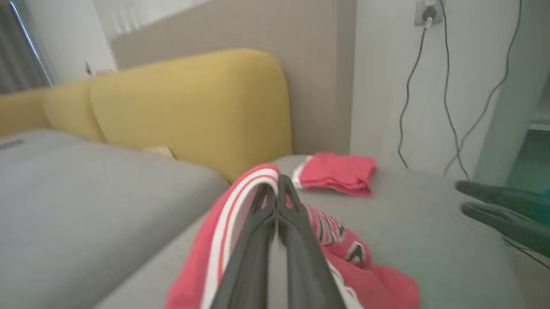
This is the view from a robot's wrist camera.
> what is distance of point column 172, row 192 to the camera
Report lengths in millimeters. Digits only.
623
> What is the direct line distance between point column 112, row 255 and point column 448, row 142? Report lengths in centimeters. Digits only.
111.4
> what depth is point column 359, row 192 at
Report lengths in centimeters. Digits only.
47.3
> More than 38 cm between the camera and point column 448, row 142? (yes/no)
Yes
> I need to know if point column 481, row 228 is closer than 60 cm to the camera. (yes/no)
Yes
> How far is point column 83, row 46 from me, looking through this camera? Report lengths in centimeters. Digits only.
158.2
